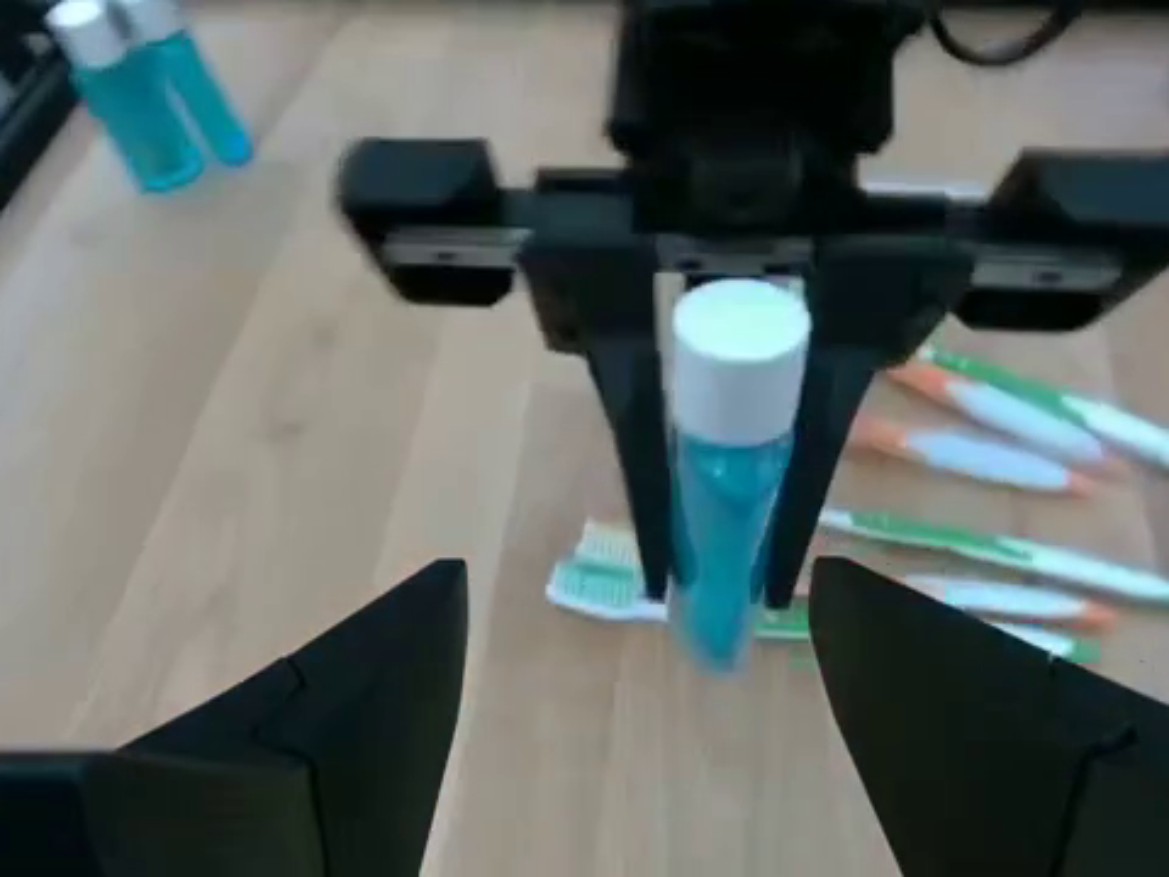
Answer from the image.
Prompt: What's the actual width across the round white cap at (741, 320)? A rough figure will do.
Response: ~2 cm

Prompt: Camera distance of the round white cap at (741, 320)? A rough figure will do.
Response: ~13 cm

